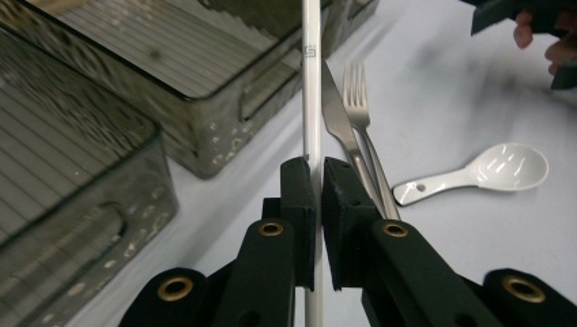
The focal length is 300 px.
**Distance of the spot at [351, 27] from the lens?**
32.7 centimetres.

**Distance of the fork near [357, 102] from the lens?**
27.5 centimetres.

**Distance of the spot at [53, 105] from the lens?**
20.3 centimetres.

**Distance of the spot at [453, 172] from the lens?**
23.0 centimetres.

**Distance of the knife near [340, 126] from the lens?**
25.5 centimetres.

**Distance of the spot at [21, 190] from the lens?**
18.4 centimetres.

